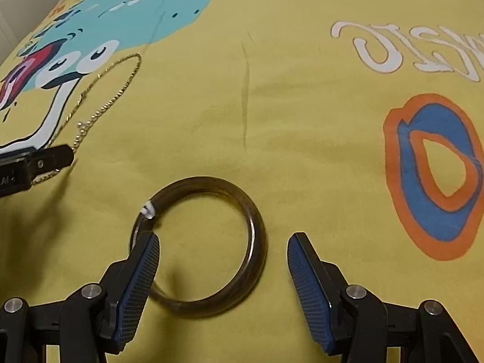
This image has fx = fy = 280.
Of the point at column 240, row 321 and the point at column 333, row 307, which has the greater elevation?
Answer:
The point at column 333, row 307
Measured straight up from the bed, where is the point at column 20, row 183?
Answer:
1.9 inches
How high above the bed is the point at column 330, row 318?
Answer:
1.8 inches
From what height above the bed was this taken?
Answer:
5.1 inches
